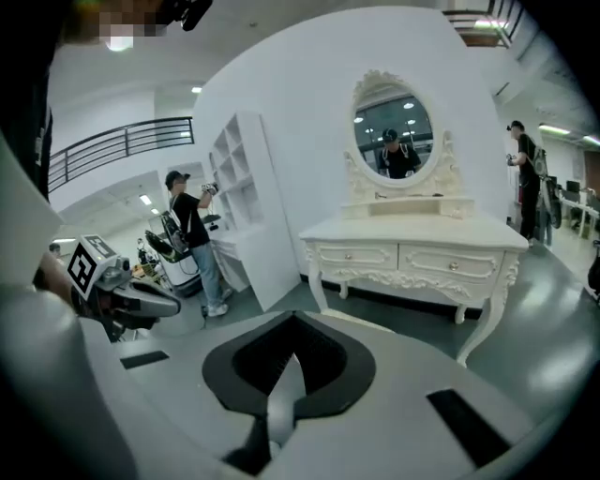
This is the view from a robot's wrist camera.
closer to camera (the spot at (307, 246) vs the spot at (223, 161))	the spot at (307, 246)
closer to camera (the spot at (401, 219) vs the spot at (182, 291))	the spot at (401, 219)
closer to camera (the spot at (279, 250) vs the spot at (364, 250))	the spot at (364, 250)
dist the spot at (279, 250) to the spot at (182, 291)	5.7 feet
